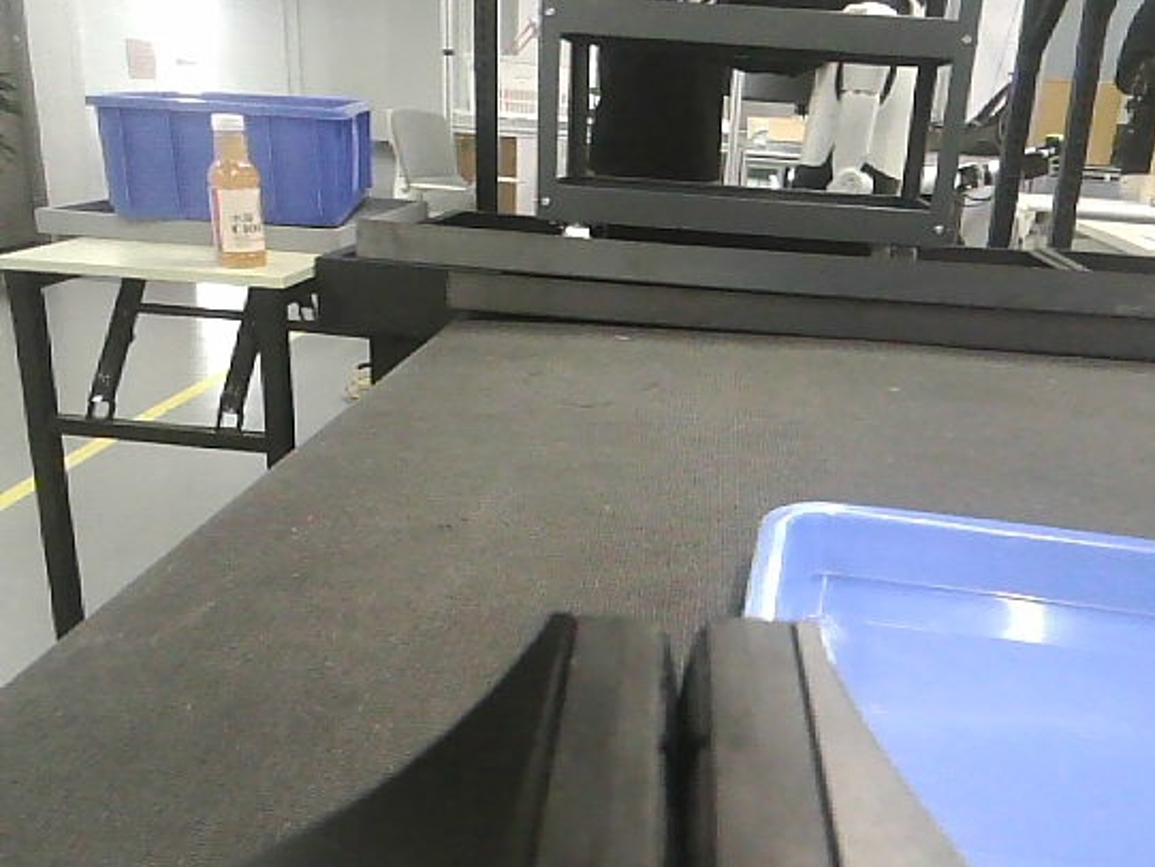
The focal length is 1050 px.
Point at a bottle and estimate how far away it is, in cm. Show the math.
Pixel: (238, 191)
Edge pixels: (228, 115), (241, 268)
Size in the image = √((241 − 228)² + (268 − 115)²) = 154 px
Real size ≈ 20.3 cm
Depth = focal length × real size / size in the image = 1050 × 20.3 / 154 = 138.4 cm
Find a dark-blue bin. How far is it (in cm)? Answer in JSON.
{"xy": [299, 156], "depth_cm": 155.2}
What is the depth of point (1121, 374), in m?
0.97
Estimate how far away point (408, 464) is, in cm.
66.5
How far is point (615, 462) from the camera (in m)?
0.68
